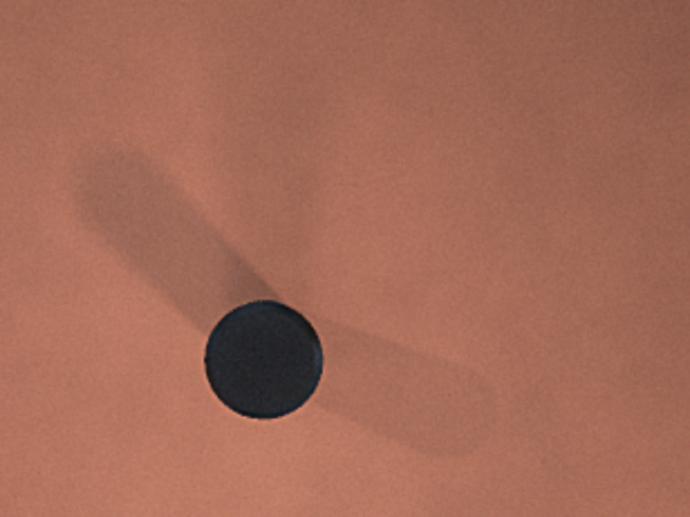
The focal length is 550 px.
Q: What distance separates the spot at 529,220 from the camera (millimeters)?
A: 397 mm
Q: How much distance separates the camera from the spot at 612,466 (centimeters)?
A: 39.3 cm
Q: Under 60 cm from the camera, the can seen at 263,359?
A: Yes
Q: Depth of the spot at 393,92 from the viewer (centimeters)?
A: 39.0 cm
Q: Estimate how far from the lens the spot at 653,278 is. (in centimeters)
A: 40.6 cm
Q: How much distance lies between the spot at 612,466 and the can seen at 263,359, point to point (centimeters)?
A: 28.9 cm
